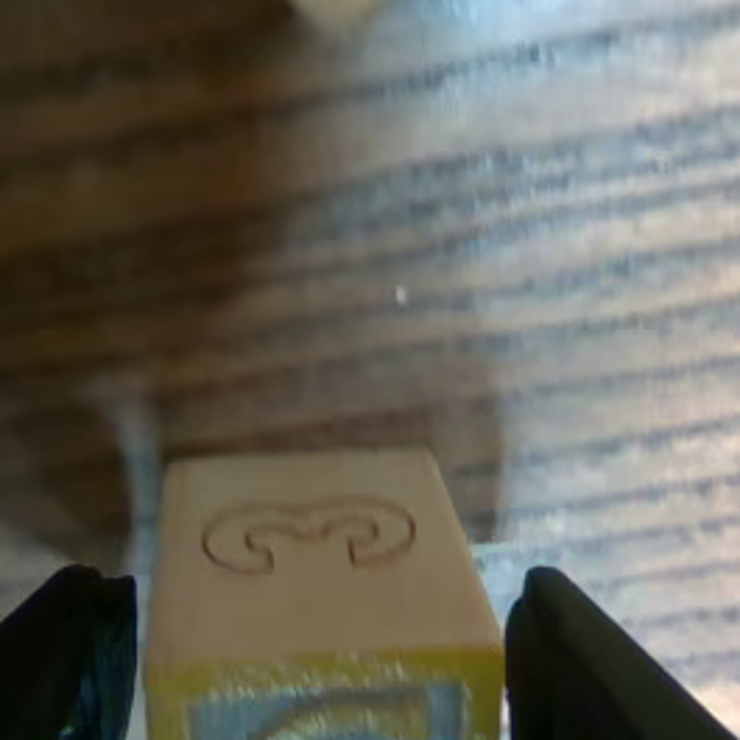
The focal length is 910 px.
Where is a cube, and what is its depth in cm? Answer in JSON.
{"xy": [322, 654], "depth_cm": 7.4}
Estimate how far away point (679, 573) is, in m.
0.108
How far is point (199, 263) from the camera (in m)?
0.091
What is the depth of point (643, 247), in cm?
9.3
